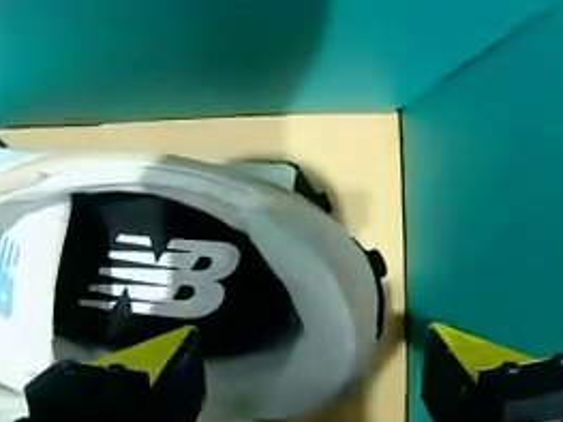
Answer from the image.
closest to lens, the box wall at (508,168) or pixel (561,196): pixel (561,196)
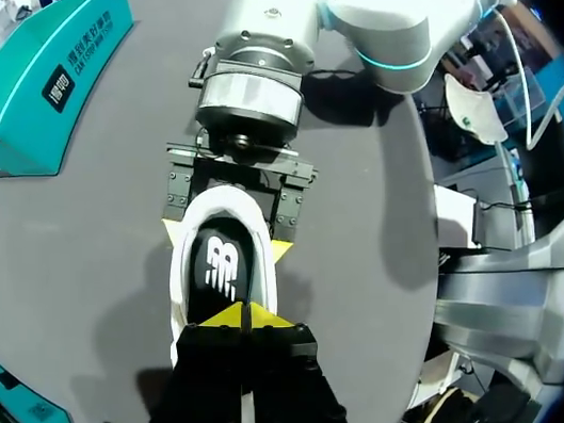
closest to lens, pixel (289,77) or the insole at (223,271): pixel (289,77)
